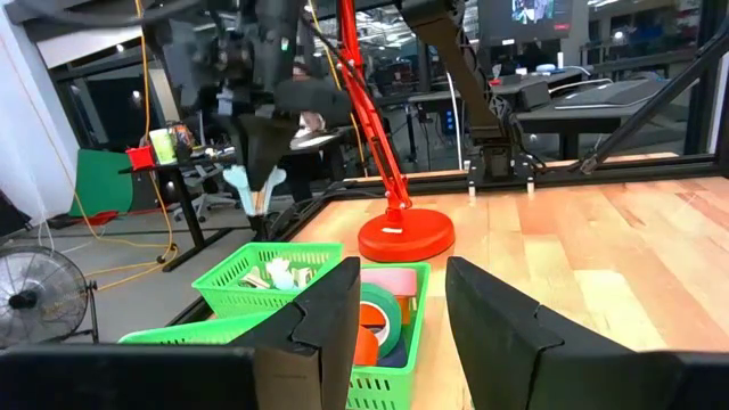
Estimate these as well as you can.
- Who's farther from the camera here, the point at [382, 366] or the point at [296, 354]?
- The point at [382, 366], I'd say.
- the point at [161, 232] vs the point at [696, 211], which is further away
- That would be the point at [161, 232].
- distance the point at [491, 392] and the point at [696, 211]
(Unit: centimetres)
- Best guess: 64.1 cm.
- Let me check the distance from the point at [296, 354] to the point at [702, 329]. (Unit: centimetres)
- My estimate is 42.0 cm.
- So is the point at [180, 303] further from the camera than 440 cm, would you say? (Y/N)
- N
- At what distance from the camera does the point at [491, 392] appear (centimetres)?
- That's 7.3 cm.
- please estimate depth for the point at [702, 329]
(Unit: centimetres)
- Roughly 32.5 cm.
